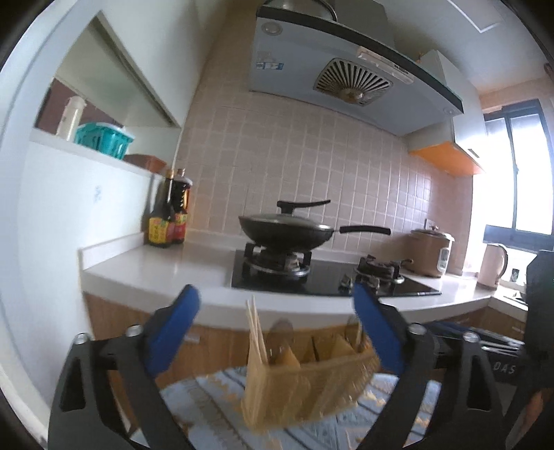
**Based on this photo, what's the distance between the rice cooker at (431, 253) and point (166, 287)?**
Best guess: 45 inches.

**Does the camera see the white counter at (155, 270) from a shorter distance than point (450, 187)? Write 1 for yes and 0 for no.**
1

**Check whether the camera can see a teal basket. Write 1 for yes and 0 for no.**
1

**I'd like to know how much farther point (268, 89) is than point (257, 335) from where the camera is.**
Estimated 25 inches.

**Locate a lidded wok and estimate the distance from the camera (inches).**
(287, 232), 23 inches

